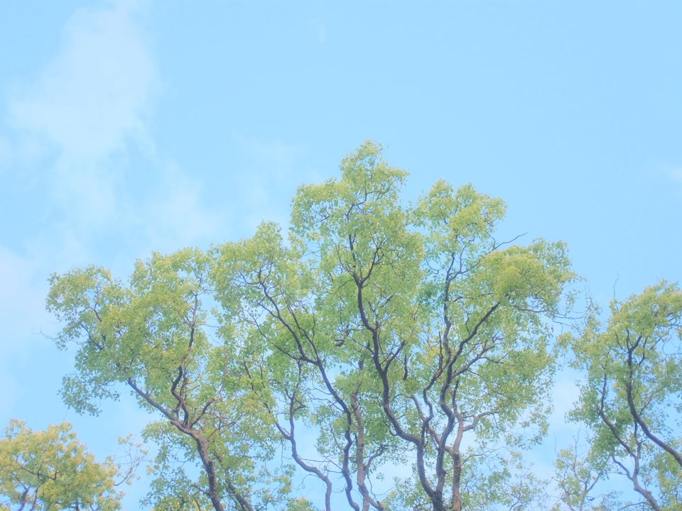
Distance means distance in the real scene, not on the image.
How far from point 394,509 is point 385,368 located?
5986mm

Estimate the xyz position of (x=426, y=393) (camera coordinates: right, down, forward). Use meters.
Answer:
(2.35, 3.80, 17.44)

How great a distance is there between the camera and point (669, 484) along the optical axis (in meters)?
18.6

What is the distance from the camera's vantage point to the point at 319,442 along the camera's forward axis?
63.6 feet

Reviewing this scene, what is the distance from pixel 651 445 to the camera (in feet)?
62.9

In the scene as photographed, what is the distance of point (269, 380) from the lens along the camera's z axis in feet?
61.9

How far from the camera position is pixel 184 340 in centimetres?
1736

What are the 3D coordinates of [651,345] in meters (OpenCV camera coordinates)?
(8.72, 2.54, 17.95)

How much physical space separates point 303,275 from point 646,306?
31.0 ft

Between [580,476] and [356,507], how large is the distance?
8224 mm

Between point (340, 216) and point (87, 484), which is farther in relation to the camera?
point (87, 484)

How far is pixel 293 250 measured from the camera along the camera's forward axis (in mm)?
16553

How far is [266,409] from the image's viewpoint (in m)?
17.3

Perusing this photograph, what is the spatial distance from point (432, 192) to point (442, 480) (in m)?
7.56

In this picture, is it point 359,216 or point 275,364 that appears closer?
point 359,216

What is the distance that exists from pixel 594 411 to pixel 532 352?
3.25m

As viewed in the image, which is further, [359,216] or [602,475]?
[602,475]

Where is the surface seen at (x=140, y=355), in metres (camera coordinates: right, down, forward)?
(-5.34, 2.66, 16.69)

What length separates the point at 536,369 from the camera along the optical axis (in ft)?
57.4

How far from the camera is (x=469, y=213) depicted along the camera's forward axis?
16349mm

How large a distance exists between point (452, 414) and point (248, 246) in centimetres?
668
